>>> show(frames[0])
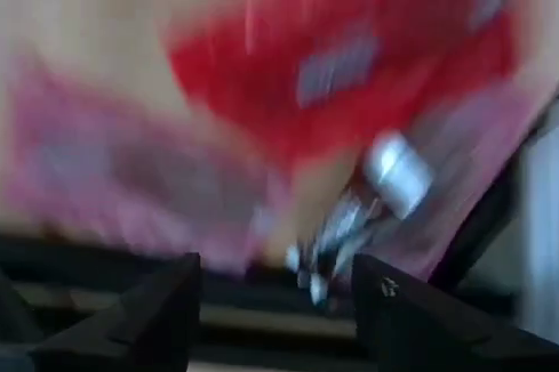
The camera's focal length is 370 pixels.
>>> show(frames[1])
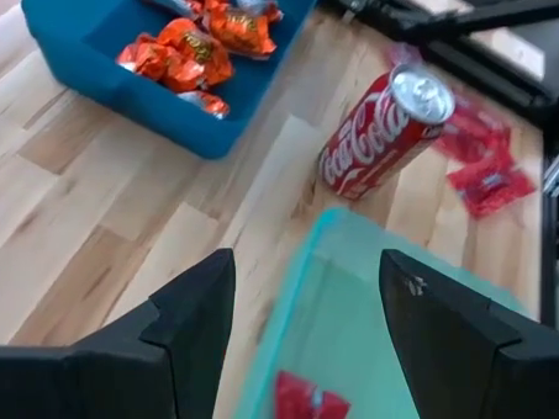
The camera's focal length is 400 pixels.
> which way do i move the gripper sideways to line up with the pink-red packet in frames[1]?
right
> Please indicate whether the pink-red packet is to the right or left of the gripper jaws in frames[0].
left
